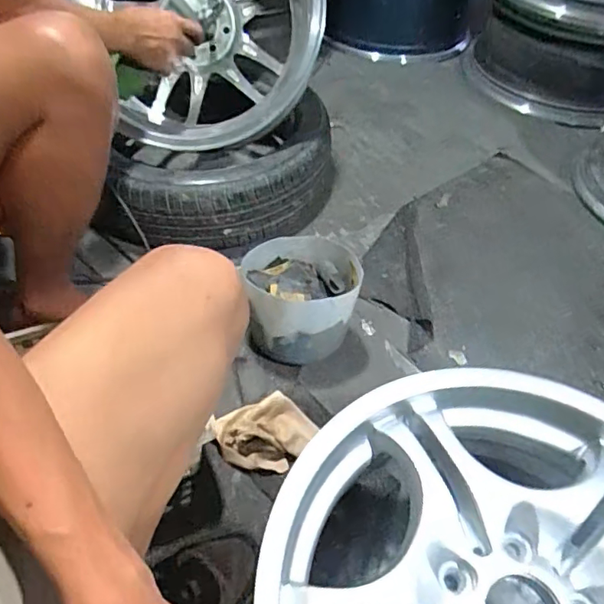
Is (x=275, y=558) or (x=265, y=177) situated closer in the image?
(x=275, y=558)

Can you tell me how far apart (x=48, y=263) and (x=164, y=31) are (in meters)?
0.405

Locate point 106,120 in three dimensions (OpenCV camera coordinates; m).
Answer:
(-0.213, -0.197, 0.573)

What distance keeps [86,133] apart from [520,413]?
0.568m

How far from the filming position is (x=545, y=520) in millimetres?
505

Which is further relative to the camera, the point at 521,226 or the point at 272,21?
the point at 272,21

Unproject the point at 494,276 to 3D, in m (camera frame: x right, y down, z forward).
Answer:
(0.357, -0.047, 0.984)

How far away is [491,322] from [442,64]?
39.97 inches

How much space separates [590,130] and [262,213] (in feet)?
3.027

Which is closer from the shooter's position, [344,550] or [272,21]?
[344,550]

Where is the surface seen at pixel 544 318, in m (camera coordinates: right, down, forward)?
(0.419, 0.029, 0.919)

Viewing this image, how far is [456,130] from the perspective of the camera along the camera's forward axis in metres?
1.311

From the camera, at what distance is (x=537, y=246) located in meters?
1.042

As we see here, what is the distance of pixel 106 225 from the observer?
1.007m

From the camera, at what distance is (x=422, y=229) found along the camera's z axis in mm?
1049

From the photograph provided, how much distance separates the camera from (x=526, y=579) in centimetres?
48.3

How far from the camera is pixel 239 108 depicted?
111.6cm

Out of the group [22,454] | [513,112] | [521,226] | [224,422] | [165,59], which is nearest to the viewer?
[22,454]

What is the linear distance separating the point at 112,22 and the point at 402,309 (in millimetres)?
633

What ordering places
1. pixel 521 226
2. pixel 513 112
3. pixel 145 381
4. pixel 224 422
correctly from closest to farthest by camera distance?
pixel 145 381
pixel 224 422
pixel 521 226
pixel 513 112

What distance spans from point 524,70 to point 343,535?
1399 millimetres

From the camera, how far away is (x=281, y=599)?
1.507ft

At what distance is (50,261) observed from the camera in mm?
737
